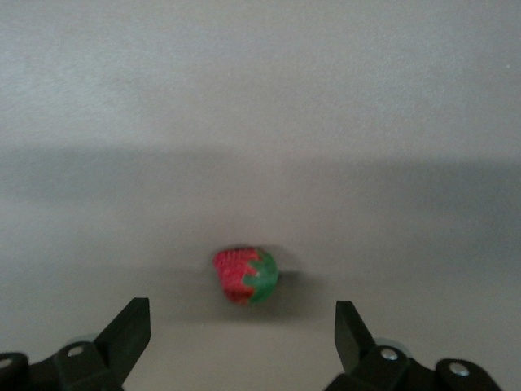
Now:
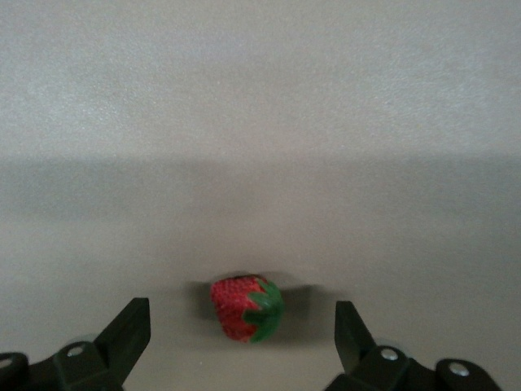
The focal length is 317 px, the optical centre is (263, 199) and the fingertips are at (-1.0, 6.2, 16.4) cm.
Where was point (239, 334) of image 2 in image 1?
[238, 296]
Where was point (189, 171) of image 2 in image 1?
[198, 159]
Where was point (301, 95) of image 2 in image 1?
[302, 89]
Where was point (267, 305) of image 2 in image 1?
[264, 272]
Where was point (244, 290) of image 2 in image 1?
[244, 259]
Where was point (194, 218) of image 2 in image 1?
[201, 202]
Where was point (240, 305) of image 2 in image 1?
[240, 271]
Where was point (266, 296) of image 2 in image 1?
[263, 264]
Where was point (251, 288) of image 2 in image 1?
[250, 257]
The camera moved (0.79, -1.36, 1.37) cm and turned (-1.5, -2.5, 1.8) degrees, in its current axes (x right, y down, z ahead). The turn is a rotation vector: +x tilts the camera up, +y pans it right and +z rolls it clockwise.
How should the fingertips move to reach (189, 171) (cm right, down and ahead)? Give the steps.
In image 1: (198, 159)
Lens distortion: small
With the camera's turn undone = (198, 159) rotated by (1.5, 2.5, -1.8) degrees = (211, 153)
Disparity in x = 211 - 189 = 22 px
Pixels from centre = 211 - 263 = -52 px
Depth = (focal length * move right - pixels from centre * move ahead) / disparity = (317 * 0.79 - (-52) * 1.37) / 22 = (250.43 - (-71.24)) / 22 = 321.67 / 22 = 14.6 cm
Right of the camera = (x - centre x) * depth / focal length = (189 - 263) * 14.6 / 317 = -3.4 cm
Down from the camera = (y - centre y) * depth / focal length = (171 - 199) * 14.6 / 317 = -1.3 cm
From the fingertips = (right, down, depth) - fingertips = (-3.4, -1.3, 14.6) - (-1.0, 6.2, 16.4) = (-2.4, -7.5, -1.8) cm
Between the fingers? no
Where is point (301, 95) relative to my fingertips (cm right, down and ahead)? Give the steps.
In image 1: (302, 89)
Lens distortion: small
With the camera's turn undone = (302, 89) rotated by (1.5, 2.5, -1.8) degrees = (313, 77)
Disparity in y = 77 - 95 = -18 px
Pixels from centre = 77 - 199 = -122 px
Depth = (focal length * move down - pixels from centre * move ahead) / disparity = (317 * (-1.36) - (-122) * 1.37) / (-18) = (-431.12 - (-167.14)) / (-18) = -263.98 / (-18) = 14.7 cm
Right of the camera = (x - centre x) * depth / focal length = (301 - 263) * 14.7 / 317 = 1.8 cm
Down from the camera = (y - centre y) * depth / focal length = (95 - 199) * 14.7 / 317 = -4.8 cm
From the fingertips = (right, down, depth) - fingertips = (1.8, -4.8, 14.7) - (-1.0, 6.2, 16.4) = (2.8, -11.0, -1.7) cm
Between the fingers? no
